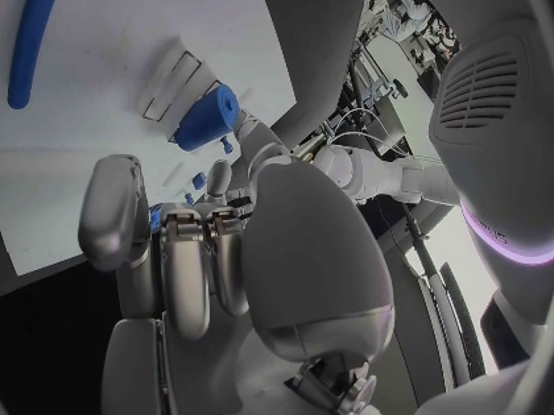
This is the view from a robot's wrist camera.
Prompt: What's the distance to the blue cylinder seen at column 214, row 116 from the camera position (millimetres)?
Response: 134 millimetres

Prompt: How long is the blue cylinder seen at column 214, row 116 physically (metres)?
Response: 0.065 metres

